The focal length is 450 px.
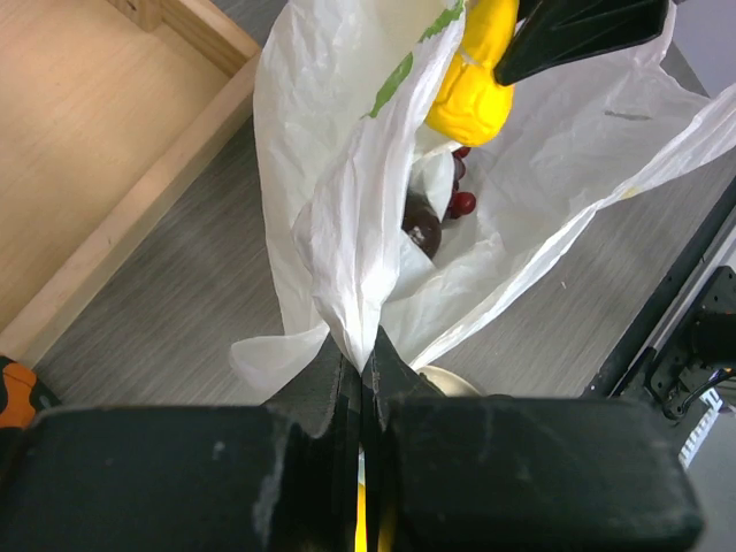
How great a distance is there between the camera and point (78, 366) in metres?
0.324

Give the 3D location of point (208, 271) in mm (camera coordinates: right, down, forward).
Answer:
(-128, -5, 359)

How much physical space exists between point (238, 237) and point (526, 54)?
246 mm

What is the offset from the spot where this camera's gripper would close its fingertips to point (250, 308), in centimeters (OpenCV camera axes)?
(-9.3, 0.6, 21.8)

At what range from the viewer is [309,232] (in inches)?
4.52

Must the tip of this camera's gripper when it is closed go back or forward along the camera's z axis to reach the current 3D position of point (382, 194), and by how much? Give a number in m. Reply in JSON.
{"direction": "back", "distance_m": 0.033}

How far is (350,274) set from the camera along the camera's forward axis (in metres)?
0.113

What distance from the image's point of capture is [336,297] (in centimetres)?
11.1

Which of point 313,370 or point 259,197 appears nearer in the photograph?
point 313,370

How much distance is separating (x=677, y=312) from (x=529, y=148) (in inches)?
12.70

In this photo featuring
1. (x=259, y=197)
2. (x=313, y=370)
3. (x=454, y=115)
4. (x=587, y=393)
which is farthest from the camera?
(x=587, y=393)

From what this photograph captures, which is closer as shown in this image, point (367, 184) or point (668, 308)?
point (367, 184)

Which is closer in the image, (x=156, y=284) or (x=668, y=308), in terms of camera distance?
(x=156, y=284)

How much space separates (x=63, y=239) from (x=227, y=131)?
14.2 cm

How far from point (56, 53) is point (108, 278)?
17.1cm

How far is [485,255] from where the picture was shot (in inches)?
12.40

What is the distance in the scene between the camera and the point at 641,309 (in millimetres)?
511

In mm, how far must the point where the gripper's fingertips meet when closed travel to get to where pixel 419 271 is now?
163

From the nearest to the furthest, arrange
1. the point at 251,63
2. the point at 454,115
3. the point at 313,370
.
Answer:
the point at 313,370 < the point at 454,115 < the point at 251,63

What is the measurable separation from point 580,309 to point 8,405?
1.609ft

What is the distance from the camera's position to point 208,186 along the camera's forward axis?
364 millimetres

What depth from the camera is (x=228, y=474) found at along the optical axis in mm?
31

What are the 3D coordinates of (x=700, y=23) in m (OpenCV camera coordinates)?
(0.423, -0.325, 0.570)

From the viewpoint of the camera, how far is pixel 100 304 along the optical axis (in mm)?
332

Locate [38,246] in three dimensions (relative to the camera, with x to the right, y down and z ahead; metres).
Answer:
(-0.235, -0.023, 0.317)

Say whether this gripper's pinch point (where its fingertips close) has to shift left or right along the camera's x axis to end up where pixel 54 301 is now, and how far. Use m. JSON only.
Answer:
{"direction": "left", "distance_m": 0.192}

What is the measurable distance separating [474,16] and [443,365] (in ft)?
0.939
